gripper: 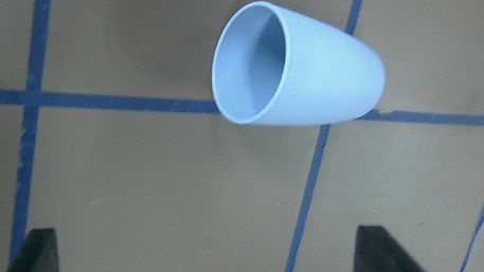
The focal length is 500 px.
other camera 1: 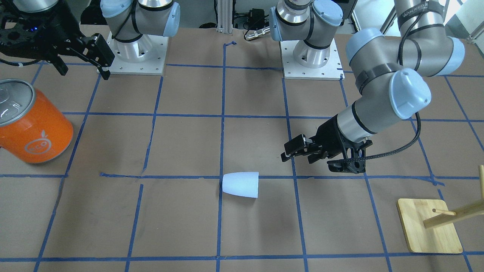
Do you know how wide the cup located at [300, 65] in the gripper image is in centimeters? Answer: I'd estimate 6.9 centimeters.
